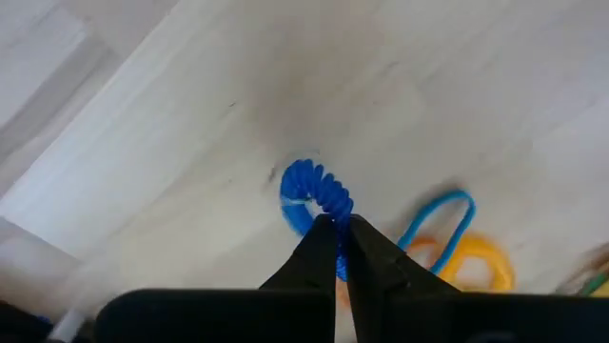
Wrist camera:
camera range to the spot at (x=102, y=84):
11.8 cm
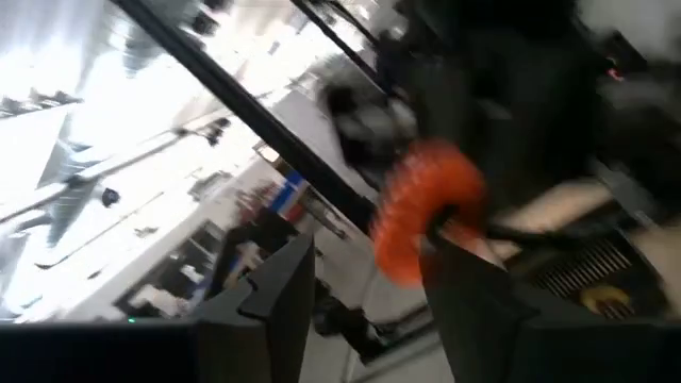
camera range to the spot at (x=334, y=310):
73.8 cm
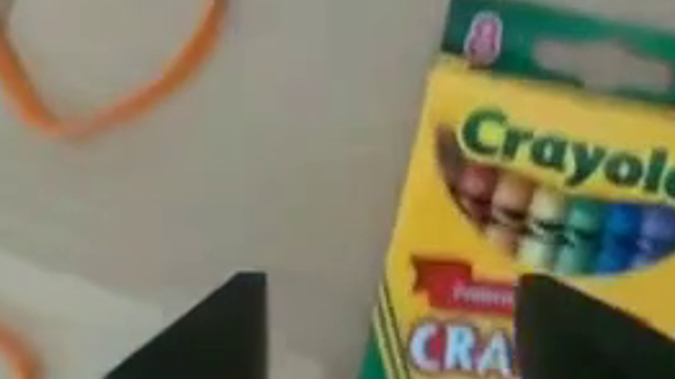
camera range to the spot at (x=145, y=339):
20.0 cm
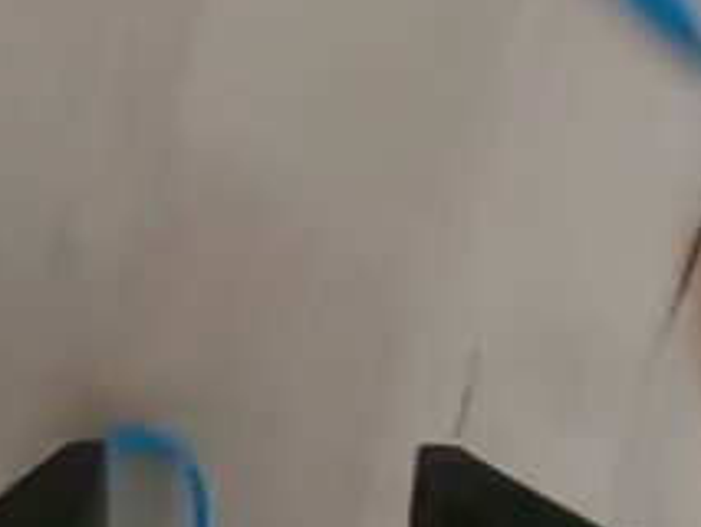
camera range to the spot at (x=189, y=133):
14.8 cm
